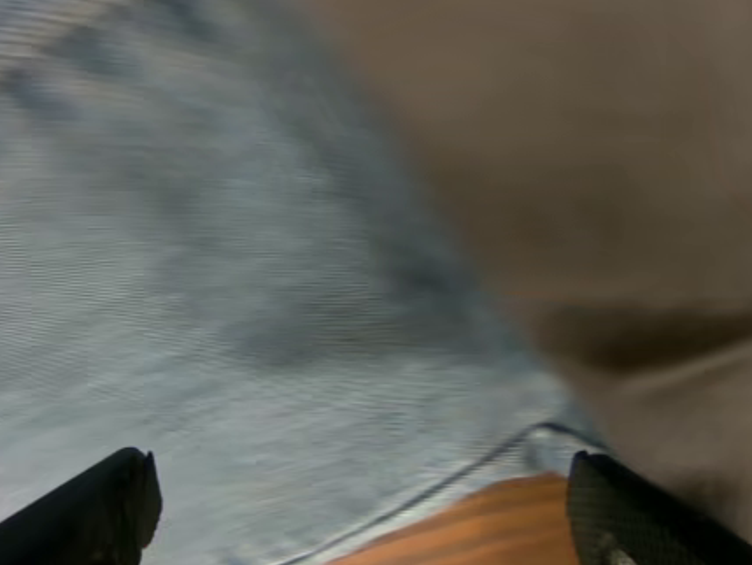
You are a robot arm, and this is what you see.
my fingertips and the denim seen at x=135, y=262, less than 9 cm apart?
yes

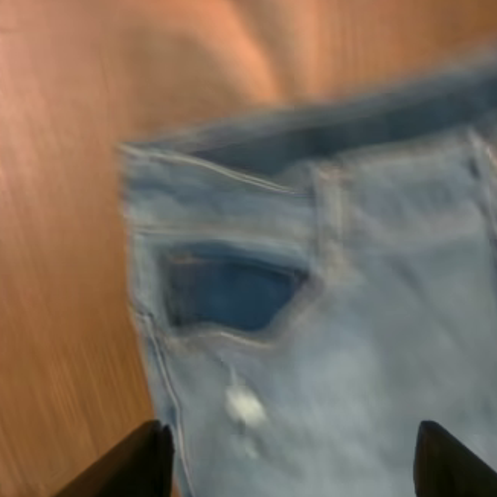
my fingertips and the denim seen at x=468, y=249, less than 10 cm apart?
no

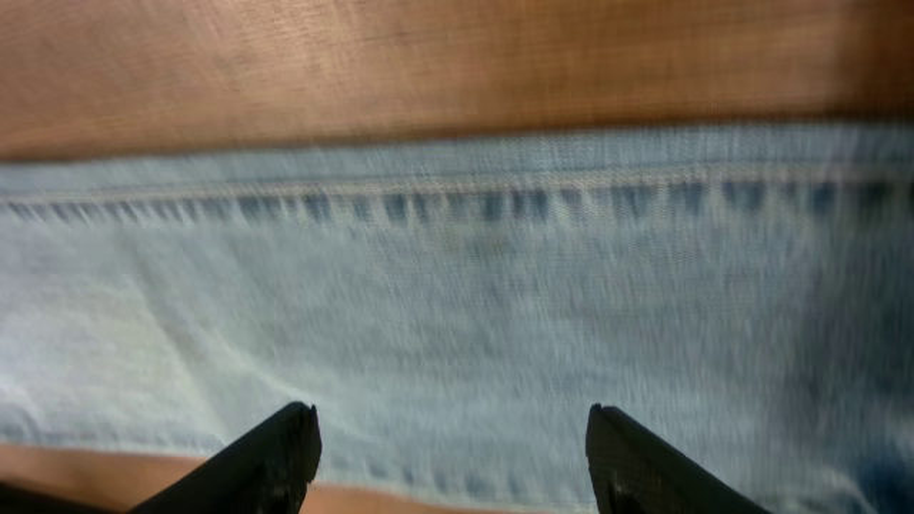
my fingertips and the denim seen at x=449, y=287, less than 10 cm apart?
yes

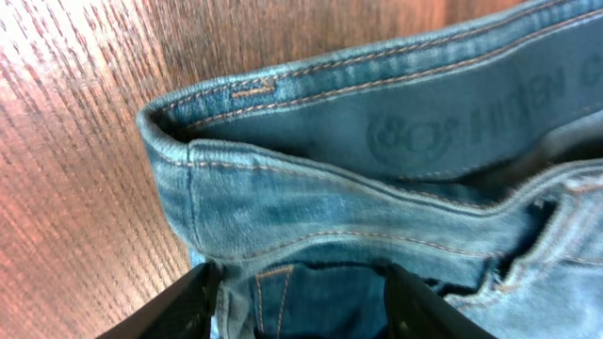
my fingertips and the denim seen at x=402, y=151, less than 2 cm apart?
no

